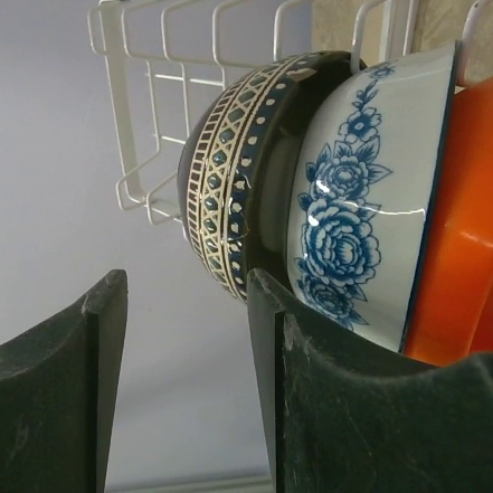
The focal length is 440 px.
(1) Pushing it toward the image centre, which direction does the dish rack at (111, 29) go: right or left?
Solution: right
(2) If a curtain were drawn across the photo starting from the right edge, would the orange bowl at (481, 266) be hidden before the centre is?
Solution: yes
